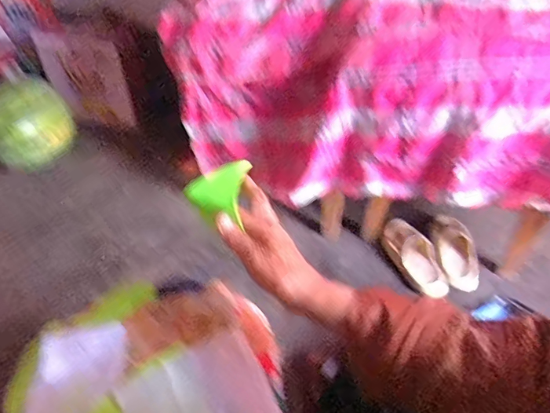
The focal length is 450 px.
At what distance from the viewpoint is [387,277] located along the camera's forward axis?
1137 millimetres

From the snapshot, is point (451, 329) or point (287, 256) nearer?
point (451, 329)

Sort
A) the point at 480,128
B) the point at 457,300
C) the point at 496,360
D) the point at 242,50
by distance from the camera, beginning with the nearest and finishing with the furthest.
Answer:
the point at 496,360
the point at 480,128
the point at 242,50
the point at 457,300

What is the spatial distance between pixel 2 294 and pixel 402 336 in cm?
108.7

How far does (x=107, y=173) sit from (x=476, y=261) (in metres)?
1.054

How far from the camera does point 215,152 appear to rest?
3.609 ft

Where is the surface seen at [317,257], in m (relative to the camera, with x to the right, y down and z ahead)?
(0.109, 0.132, 1.153)

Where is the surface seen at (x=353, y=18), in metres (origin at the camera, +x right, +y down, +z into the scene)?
(0.140, -0.335, 0.802)

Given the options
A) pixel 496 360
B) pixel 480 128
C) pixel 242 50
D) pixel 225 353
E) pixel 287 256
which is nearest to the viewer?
pixel 496 360

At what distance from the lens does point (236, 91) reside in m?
0.975

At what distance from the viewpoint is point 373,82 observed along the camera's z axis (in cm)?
78.7

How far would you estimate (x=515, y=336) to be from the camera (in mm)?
362

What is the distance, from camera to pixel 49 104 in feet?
4.326

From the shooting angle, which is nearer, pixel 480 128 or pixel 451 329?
pixel 451 329

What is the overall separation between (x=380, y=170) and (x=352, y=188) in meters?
0.084

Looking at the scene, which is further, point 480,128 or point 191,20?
point 191,20

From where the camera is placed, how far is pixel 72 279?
44.69 inches

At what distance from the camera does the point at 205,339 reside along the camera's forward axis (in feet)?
1.668

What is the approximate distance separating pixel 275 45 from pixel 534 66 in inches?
17.93

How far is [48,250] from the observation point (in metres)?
1.189

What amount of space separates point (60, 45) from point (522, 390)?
150.6 cm

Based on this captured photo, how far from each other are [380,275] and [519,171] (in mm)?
456

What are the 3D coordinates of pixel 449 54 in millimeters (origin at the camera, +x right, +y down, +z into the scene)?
(283, -245, 728)
